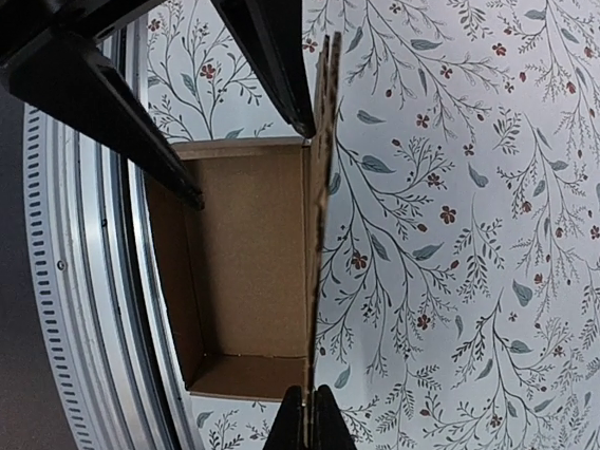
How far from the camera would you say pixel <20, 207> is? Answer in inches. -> Depth: 13.0 inches.
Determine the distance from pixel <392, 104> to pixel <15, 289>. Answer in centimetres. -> Looks like 46.8 centimetres.
